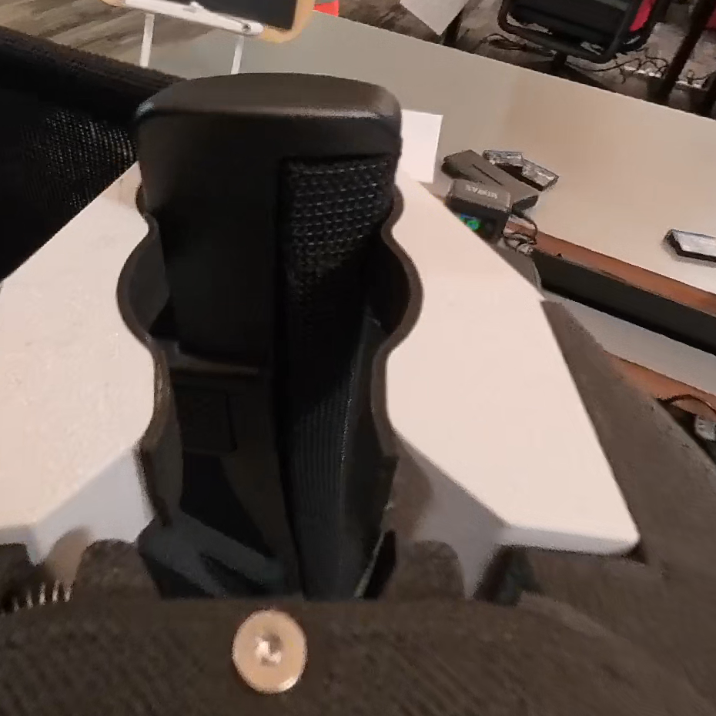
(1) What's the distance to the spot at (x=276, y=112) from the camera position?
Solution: 9.2 centimeters
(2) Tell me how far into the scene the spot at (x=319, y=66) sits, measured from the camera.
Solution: 105.7 centimeters
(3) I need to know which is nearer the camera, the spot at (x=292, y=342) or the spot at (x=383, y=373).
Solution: the spot at (x=383, y=373)
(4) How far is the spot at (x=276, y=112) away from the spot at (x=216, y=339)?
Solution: 5.5 centimeters
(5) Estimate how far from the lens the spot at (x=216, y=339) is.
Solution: 13.1 centimeters
